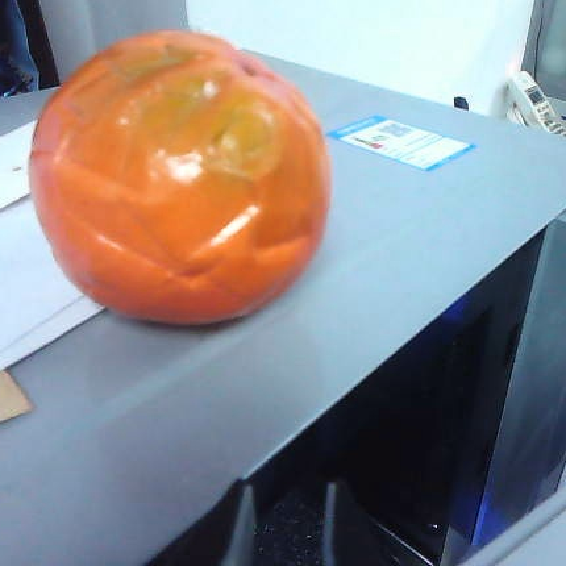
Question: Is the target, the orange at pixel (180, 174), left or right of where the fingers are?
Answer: Left.

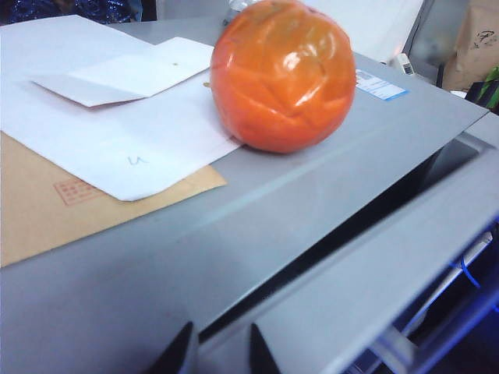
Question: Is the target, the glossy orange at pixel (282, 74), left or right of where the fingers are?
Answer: Right.

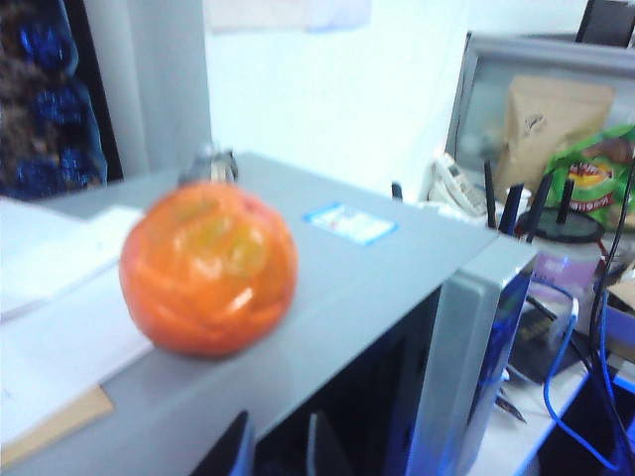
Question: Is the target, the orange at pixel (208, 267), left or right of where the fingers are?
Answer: Left.

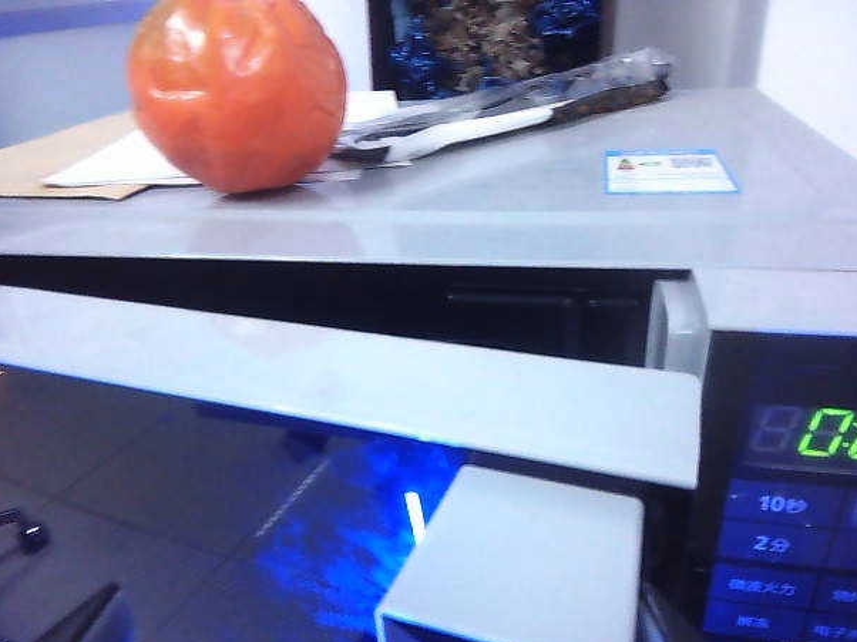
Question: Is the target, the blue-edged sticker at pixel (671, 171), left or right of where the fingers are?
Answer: Right.

